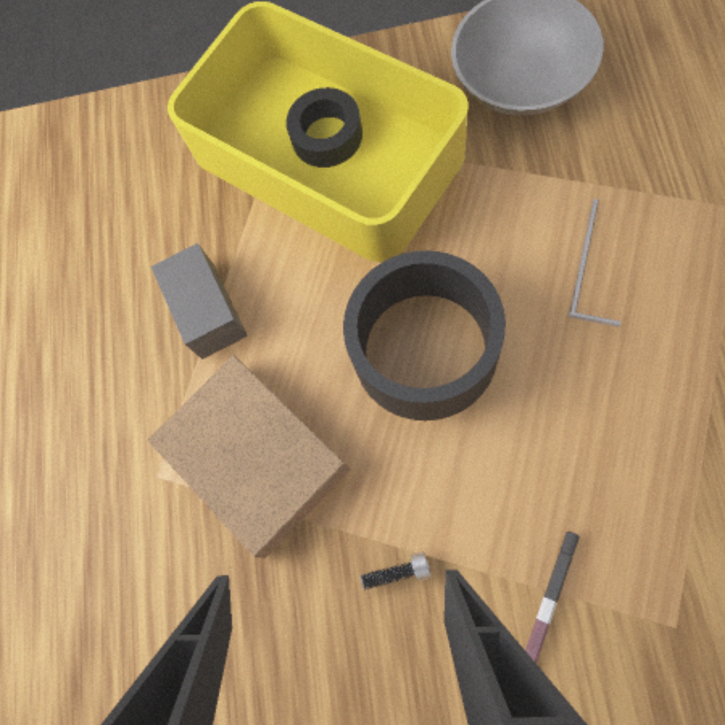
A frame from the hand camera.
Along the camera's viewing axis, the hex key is 41.2 centimetres out.
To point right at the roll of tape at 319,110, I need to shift 0.9 centimetres to the left and 15.8 centimetres up.
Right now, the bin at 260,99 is 42.2 centimetres from the gripper tips.
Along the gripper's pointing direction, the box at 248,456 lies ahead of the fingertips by 22.0 centimetres.
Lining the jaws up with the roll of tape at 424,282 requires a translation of 5.7 centimetres to the right and 4.6 centimetres up.
